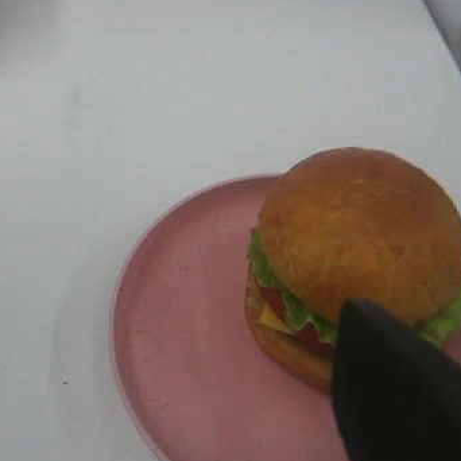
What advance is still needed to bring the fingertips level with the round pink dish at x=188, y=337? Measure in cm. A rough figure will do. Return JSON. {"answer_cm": 21}
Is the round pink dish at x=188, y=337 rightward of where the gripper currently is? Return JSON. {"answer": true}
